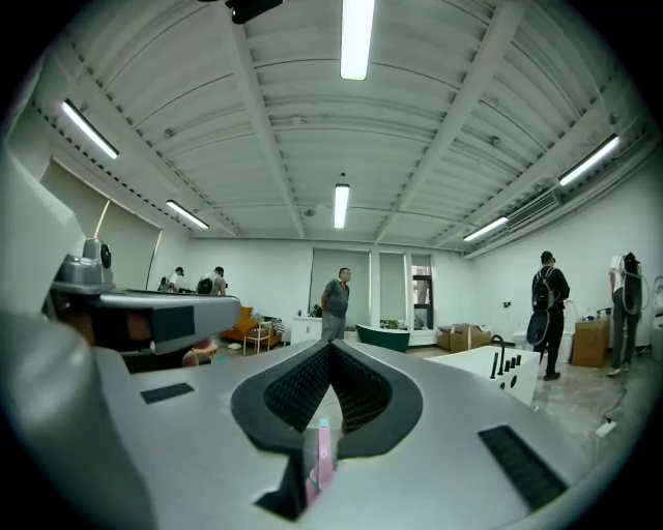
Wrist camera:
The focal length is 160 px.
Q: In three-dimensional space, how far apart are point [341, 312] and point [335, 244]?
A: roughly 205 cm
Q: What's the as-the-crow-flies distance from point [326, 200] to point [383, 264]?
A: roughly 234 cm
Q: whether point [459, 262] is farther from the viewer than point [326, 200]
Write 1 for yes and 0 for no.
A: 1
